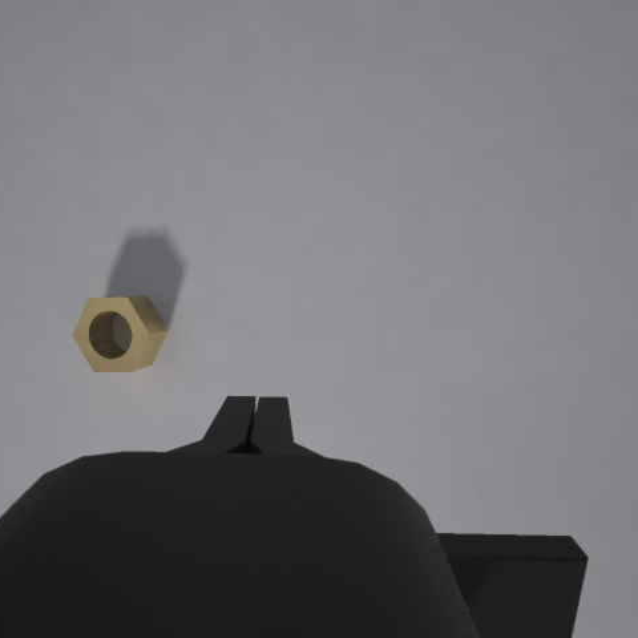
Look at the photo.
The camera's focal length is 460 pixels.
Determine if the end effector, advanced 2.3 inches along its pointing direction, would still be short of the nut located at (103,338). Yes
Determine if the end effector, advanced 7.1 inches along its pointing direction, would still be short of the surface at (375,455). No
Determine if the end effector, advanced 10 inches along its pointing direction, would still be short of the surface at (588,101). No
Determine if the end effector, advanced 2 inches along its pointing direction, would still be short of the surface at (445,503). Yes
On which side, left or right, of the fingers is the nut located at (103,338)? Pretty sure it's left.
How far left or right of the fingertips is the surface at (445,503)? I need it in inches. For the surface at (445,503): 3.3 inches to the right.
